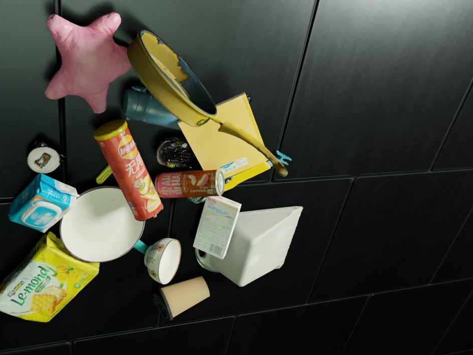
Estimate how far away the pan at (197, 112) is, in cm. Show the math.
Opposite edges: (139, 32), (283, 176)
Real size parallel to the image plane ≈ 36.0 cm
Apparent size = sqrt((283 - 139)^2 + (176 - 32)^2) = 204 px
Focal length ≈ 460 px
Depth = focal length * real size / apparent size = 460 * 36.0 / 204 = 81.2 cm
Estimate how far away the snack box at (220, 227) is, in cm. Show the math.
Opposite edges: (224, 197), (206, 253)
Real size parallel to the image plane ≈ 14.5 cm
Apparent size = sqrt((224 - 206)^2 + (253 - 197)^2) = 59 px
Depth = focal length * real size / apparent size = 460 * 14.5 / 59 = 113.1 cm
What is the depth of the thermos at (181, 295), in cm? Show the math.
Opposite edges: (158, 308), (204, 279)
Real size parallel to the image plane ≈ 14.9 cm
Apparent size = sqrt((204 - 158)^2 + (308 - 279)^2) = 54 px
Depth = focal length * real size / apparent size = 460 * 14.9 / 54 = 126.9 cm
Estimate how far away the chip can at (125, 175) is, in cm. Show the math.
Opposite edges: (107, 123), (154, 216)
Real size parallel to the image plane ≈ 21.9 cm
Apparent size = sqrt((154 - 107)^2 + (216 - 123)^2) = 104 px
Depth = focal length * real size / apparent size = 460 * 21.9 / 104 = 96.9 cm
